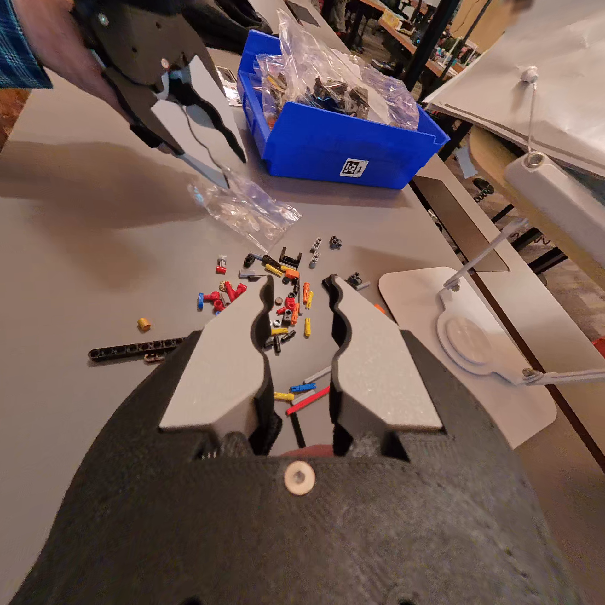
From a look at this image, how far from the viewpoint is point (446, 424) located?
63 millimetres

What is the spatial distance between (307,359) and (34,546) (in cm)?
20.1

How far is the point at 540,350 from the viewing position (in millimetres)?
360

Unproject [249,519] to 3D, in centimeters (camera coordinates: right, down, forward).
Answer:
(-0.9, 3.8, 4.4)

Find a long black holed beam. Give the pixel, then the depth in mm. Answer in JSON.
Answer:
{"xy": [134, 348], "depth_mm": 201}

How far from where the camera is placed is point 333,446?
211mm

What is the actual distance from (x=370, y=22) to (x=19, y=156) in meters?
6.314

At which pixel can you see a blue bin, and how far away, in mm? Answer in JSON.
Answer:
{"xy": [343, 144], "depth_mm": 361}

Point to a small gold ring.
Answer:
(144,324)

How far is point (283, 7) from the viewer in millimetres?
993

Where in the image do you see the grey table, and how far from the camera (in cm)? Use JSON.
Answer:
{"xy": [82, 229], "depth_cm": 24.3}

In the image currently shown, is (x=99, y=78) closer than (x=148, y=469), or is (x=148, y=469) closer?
(x=148, y=469)

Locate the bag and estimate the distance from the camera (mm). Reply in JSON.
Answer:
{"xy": [245, 209], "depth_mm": 316}

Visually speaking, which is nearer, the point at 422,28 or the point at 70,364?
the point at 70,364

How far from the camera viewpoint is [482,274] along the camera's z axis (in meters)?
0.417

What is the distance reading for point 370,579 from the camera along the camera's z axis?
0.038 metres

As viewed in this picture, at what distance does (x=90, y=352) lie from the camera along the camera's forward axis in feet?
0.612

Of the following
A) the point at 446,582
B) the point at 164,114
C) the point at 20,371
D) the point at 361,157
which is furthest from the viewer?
the point at 361,157

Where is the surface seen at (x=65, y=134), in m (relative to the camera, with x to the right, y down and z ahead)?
(-0.280, -0.198, 0.300)

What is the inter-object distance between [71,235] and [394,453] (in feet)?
1.023

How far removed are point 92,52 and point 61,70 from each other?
0.155ft

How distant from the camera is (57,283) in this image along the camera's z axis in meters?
0.212
